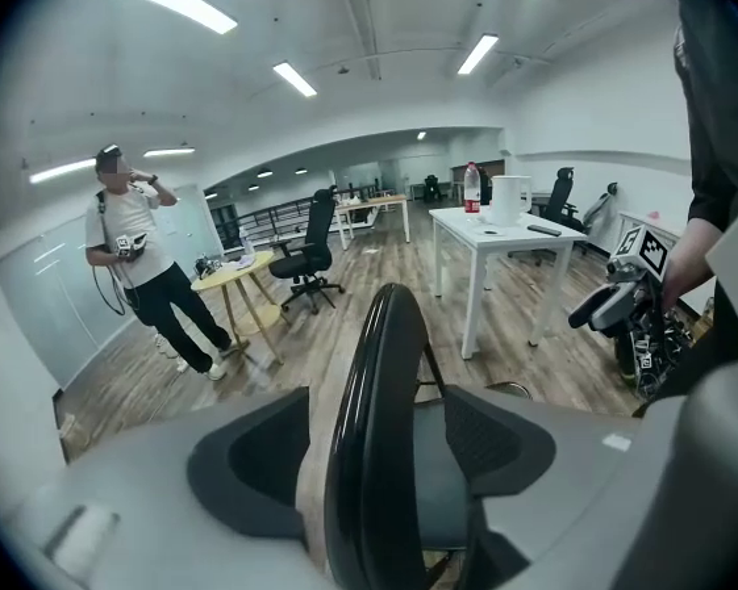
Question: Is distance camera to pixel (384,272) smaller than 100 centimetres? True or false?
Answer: False

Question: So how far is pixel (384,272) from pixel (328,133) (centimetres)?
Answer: 357.4 centimetres

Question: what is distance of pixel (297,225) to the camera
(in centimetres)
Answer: 501.8 centimetres

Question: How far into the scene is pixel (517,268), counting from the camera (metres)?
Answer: 1.891 metres

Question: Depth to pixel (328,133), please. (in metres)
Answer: 3.529 metres

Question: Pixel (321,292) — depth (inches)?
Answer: 85.4 inches

